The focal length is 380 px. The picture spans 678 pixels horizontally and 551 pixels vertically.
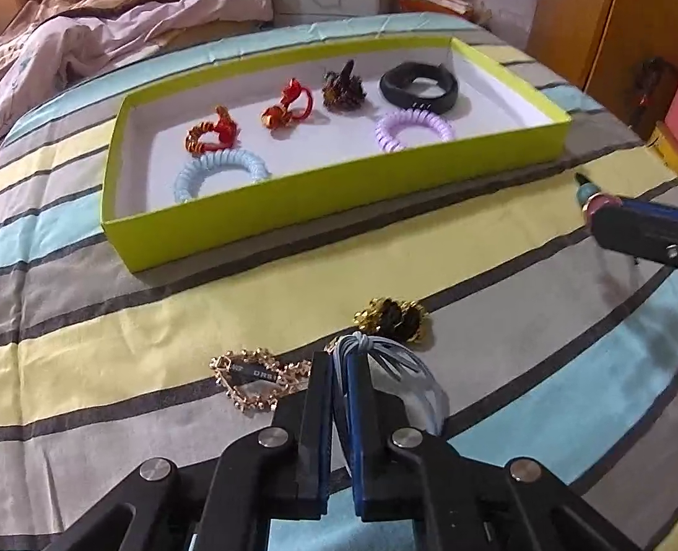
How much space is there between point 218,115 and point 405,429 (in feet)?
0.822

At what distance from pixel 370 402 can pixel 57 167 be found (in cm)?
28.7

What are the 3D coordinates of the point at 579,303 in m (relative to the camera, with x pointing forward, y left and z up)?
(0.161, -0.118, -0.015)

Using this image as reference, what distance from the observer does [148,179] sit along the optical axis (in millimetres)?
211

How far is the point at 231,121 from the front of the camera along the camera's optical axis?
23.0cm

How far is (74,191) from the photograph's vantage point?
0.685 ft

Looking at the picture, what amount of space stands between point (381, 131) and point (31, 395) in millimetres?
241

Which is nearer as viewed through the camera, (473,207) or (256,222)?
(256,222)

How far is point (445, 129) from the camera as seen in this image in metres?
0.225

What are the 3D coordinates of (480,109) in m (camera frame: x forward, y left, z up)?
(0.260, -0.109, 0.128)

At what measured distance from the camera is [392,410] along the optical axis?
0.300ft

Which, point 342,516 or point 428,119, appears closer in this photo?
point 342,516

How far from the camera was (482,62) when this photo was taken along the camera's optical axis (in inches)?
10.22

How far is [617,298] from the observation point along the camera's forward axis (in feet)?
0.529

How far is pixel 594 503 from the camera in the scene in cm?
10.4

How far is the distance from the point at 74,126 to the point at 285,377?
1.003 ft

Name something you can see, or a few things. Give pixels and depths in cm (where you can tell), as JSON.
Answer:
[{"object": "yellow-green tray", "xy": [321, 202], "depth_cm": 18.0}, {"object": "grey-blue hair tie", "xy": [395, 375]}]

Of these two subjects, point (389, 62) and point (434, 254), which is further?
point (389, 62)
